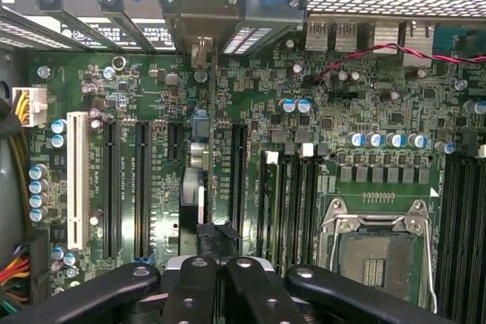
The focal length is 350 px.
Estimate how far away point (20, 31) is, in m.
0.158
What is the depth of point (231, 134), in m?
0.228
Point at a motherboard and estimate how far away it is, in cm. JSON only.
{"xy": [323, 170], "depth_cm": 23.1}
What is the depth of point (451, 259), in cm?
23.7
